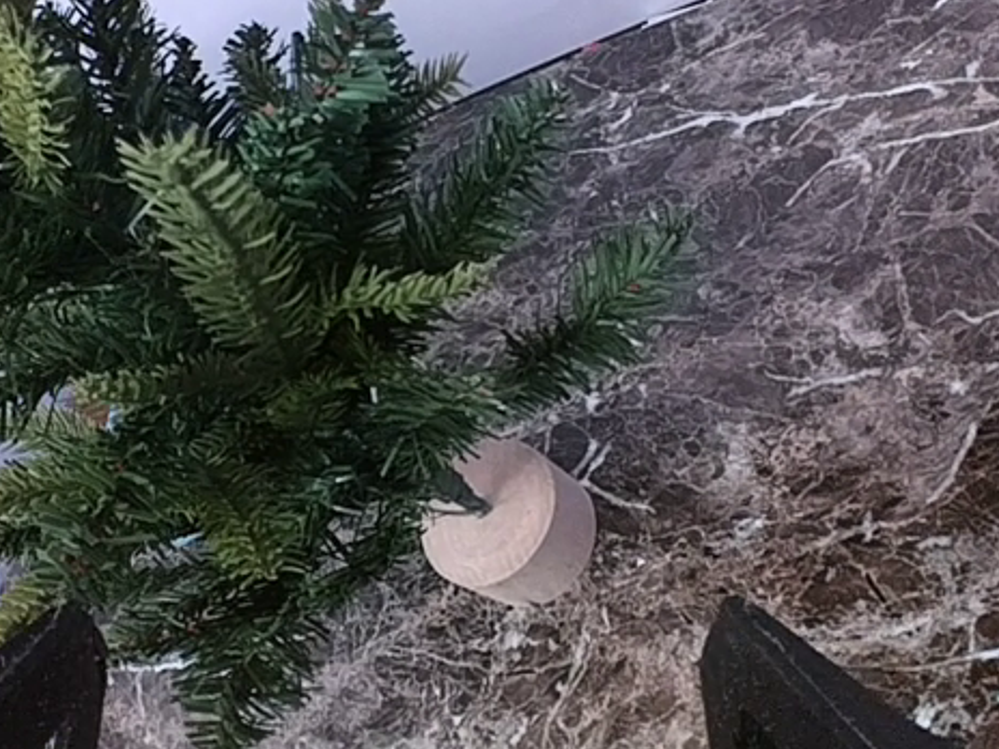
Please say if the tree at (x=35, y=214) is on the left or right of the tool. Answer in a sentence. In the photo, the tree at (x=35, y=214) is found to the left of the gripper.
How far is the tree at (x=35, y=214) from the tool's pointing line, up or down, in the wrist camera image? Answer in a sentence. To bring the jaws onto the tree at (x=35, y=214) vertically in the wrist view, the gripper should travel 3.1 centimetres up.
How far ahead of the fingertips, along the approach axis, is the tree at (x=35, y=214)? Answer in a sentence. Measured along the approach axis, the fingertips are short of the tree at (x=35, y=214) by 9.6 centimetres.
